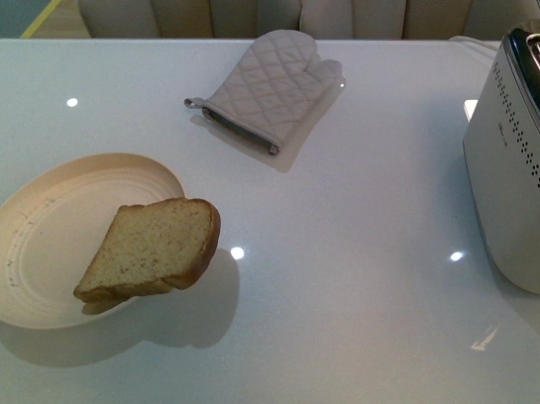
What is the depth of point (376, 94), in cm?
68.0
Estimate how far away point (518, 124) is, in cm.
36.6
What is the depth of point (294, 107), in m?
0.569
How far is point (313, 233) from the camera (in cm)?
48.0
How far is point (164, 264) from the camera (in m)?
0.374
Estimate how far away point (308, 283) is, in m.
0.435
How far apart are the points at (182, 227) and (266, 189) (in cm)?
14.2
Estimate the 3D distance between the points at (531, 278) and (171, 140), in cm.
49.4
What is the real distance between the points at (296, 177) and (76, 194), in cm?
28.0
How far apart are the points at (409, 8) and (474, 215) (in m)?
0.596
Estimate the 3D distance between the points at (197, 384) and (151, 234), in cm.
15.9
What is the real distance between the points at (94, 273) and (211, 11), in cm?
74.7
